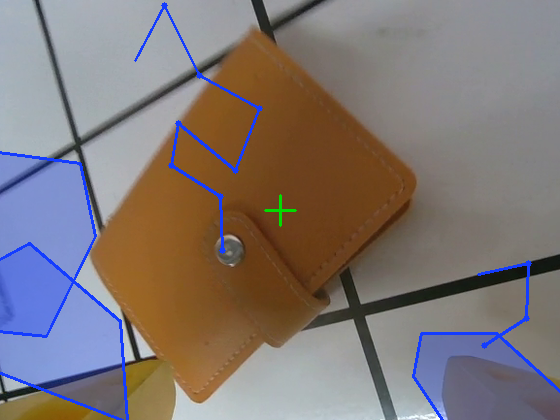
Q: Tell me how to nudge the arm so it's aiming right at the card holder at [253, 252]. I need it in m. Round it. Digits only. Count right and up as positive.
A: -0.02, 0.02
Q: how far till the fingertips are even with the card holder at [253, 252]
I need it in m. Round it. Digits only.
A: 0.03
